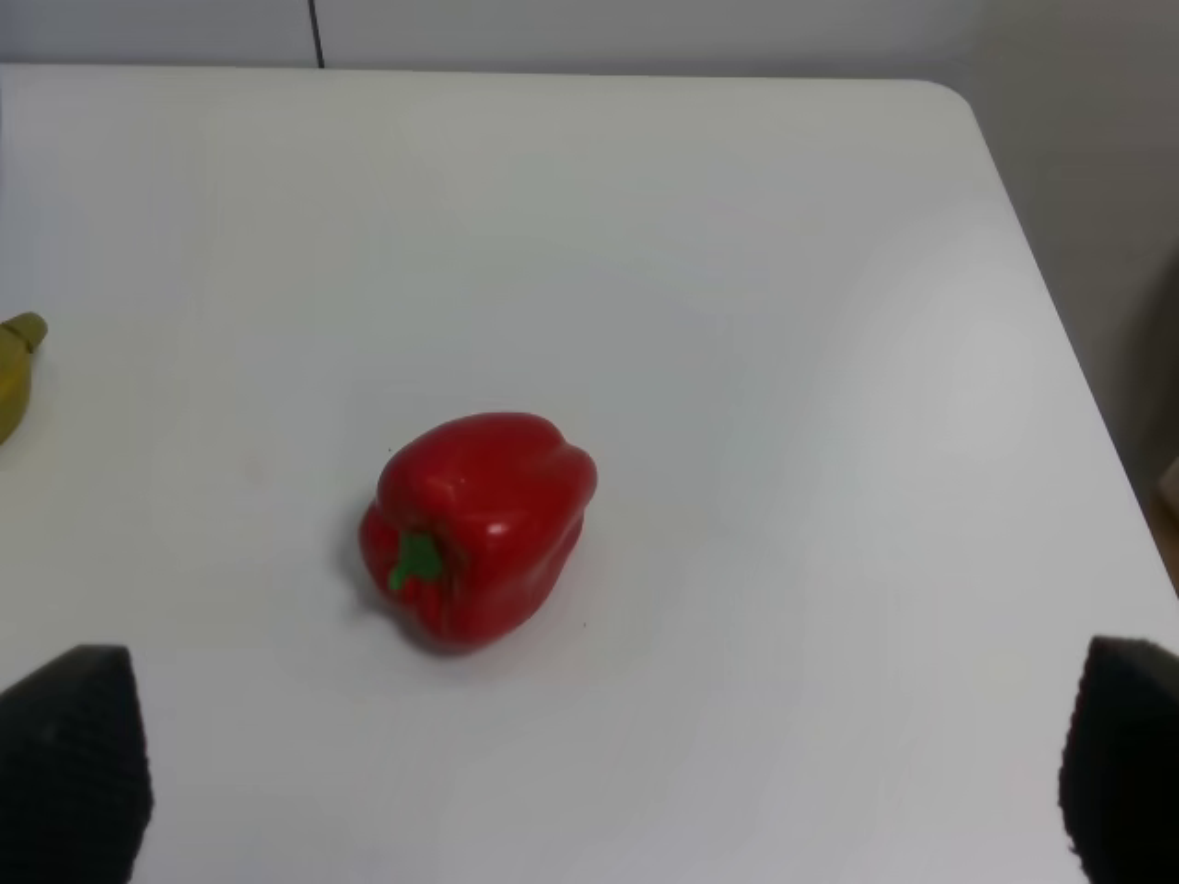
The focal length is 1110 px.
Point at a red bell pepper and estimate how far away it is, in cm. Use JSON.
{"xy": [472, 520], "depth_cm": 37.3}
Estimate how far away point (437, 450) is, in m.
0.396
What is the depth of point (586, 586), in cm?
44.0
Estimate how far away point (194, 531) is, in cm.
45.6
